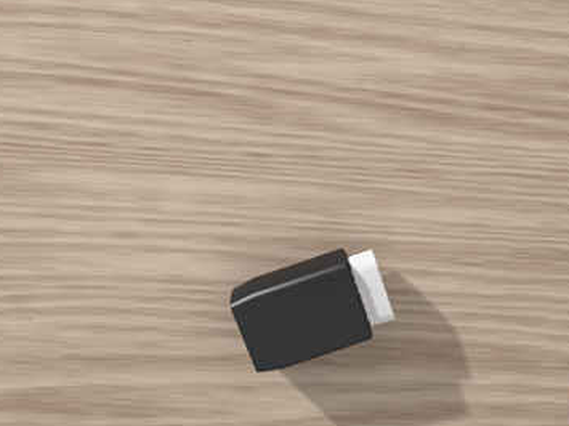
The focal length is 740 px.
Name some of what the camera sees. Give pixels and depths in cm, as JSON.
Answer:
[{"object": "plug", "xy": [310, 308], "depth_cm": 17.4}]

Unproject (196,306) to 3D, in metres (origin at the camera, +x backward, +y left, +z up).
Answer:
(-0.188, 0.022, -0.023)

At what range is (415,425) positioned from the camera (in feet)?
0.647

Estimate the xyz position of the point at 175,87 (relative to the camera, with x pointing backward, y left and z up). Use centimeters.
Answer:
(-17.3, 2.5, 2.9)

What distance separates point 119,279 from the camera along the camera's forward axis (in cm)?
18.6

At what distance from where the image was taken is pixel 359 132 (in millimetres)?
176

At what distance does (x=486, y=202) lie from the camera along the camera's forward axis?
0.591ft

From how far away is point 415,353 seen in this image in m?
0.191

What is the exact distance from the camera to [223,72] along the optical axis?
17.2cm

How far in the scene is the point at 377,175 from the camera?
0.586 feet

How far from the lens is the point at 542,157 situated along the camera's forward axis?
0.177m
